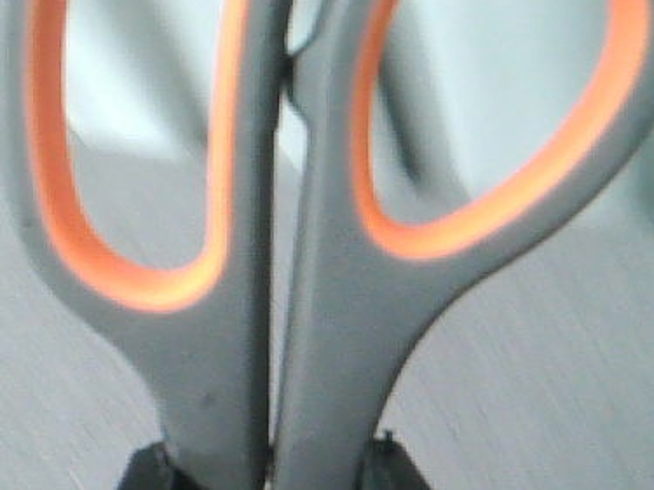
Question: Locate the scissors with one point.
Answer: (318, 229)

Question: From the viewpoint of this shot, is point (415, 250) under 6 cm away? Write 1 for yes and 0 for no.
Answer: 0

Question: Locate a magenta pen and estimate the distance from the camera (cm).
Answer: Not in the image.

